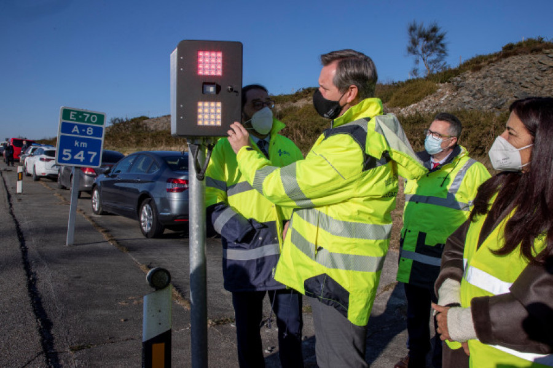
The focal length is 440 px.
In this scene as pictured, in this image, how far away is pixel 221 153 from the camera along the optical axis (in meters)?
2.88

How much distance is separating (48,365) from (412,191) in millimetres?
3033

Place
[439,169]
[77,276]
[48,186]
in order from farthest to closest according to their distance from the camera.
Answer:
[48,186], [77,276], [439,169]

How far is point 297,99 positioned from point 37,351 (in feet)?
138

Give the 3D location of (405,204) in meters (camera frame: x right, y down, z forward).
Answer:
(1.09, 0.18, 3.68)

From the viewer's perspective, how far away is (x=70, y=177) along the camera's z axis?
1491 centimetres

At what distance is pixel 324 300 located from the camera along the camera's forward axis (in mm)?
2066

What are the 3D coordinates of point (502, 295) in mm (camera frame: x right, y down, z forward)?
(758, 373, 1466)

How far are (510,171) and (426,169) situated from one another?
19.4 inches

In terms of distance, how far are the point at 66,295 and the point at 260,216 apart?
291 cm

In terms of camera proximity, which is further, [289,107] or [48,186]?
[289,107]

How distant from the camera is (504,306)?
56.4 inches

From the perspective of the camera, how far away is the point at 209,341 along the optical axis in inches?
144

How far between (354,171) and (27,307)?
3.69 m

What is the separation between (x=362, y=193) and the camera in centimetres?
200

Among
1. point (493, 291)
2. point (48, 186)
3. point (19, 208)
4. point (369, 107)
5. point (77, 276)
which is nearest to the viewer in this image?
point (493, 291)

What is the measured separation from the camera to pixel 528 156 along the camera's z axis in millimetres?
1633

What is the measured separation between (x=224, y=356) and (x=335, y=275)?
181cm

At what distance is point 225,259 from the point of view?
9.29ft

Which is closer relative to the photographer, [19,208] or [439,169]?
[439,169]

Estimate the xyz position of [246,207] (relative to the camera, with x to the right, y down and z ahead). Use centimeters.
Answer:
(-19, 15, 278)

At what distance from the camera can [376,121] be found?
202 cm

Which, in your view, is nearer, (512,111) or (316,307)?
(512,111)
